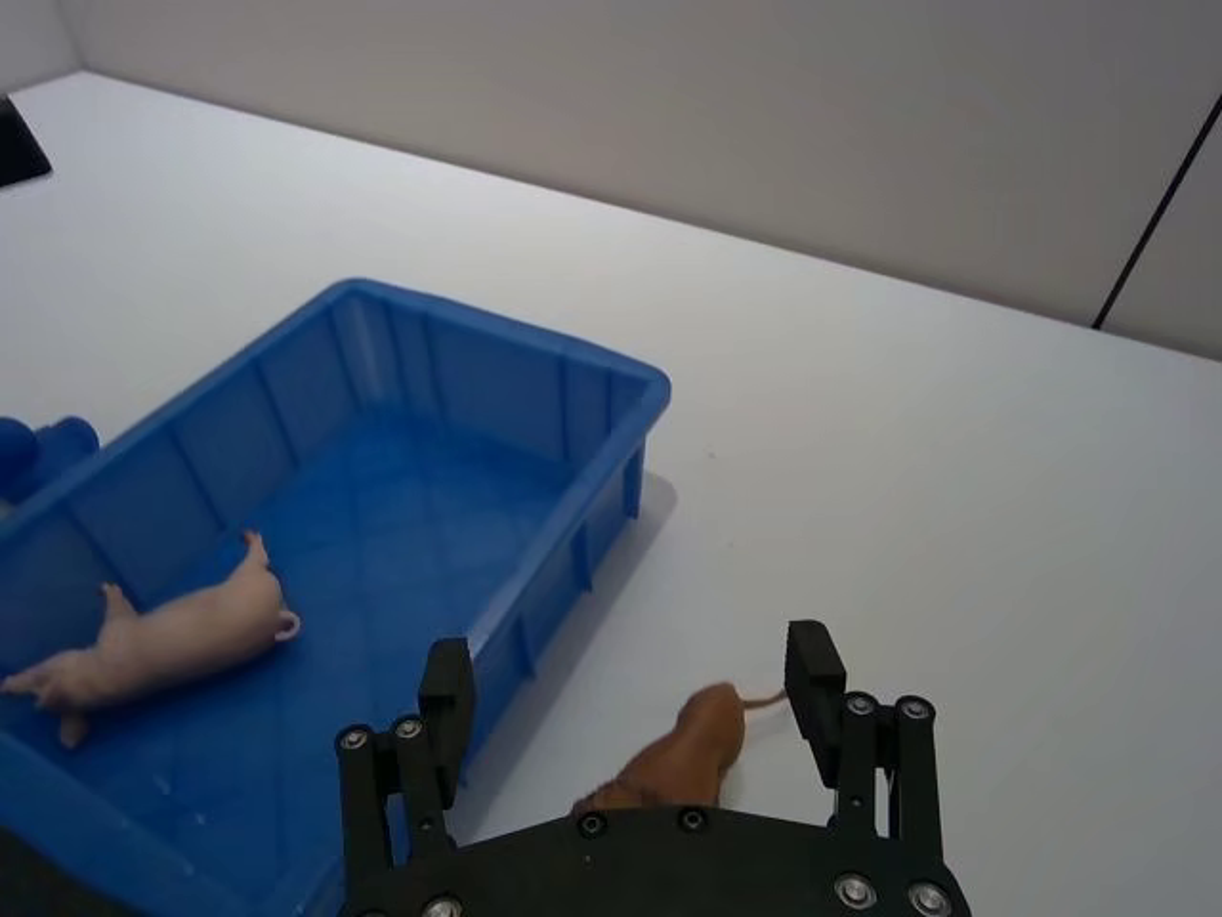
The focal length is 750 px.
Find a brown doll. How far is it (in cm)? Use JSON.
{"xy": [692, 751], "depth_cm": 22.4}
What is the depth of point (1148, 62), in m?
0.385
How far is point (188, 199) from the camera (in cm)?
58.4
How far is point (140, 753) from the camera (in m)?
0.266
